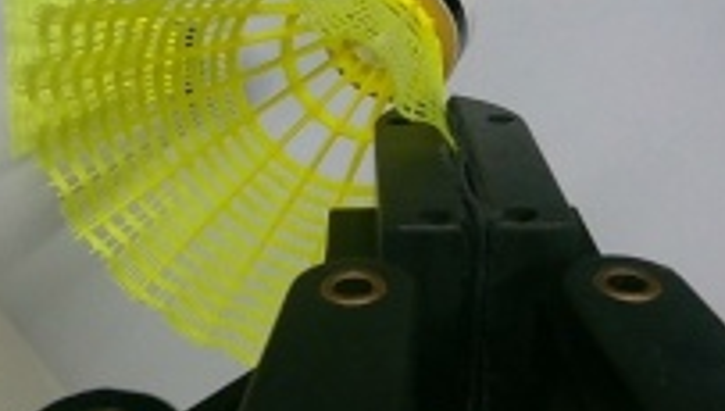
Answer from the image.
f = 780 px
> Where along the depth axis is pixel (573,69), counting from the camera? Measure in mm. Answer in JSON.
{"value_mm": 312}
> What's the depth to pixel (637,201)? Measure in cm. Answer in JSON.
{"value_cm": 29.7}
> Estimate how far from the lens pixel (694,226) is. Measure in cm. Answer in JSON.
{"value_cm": 29.6}
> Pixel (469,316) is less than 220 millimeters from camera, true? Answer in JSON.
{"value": true}
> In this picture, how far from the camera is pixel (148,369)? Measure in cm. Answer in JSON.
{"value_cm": 25.8}
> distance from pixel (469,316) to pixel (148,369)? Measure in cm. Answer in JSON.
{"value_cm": 19.4}
